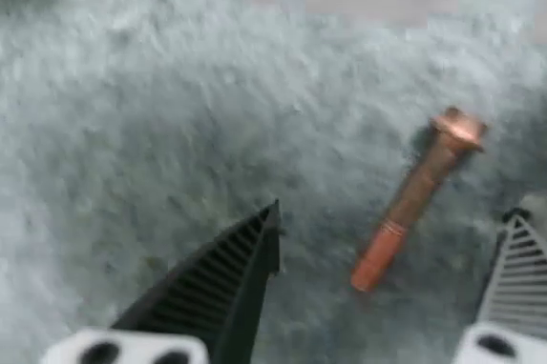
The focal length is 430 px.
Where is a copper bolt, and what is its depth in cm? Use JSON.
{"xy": [417, 192], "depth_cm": 14.8}
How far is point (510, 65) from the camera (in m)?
0.141
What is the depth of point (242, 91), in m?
0.163
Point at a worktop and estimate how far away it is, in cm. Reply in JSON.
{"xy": [191, 116], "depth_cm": 16.8}
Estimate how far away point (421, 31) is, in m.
0.146
